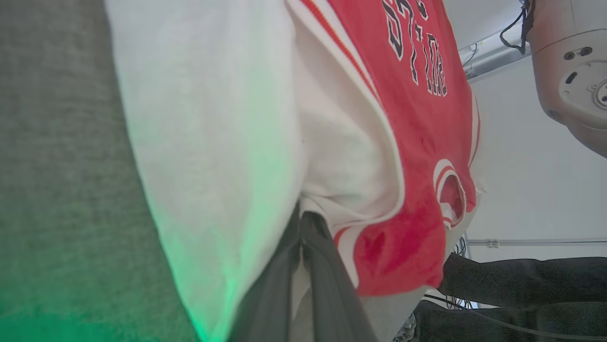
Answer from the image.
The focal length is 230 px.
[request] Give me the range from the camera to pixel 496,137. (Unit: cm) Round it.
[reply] 117
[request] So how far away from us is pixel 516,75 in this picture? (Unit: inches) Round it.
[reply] 44
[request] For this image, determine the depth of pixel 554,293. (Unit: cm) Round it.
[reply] 55
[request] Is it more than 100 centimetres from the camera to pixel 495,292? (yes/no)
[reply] no
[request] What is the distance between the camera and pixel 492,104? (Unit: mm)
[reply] 1185
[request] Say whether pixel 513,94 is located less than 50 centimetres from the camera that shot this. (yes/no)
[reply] no
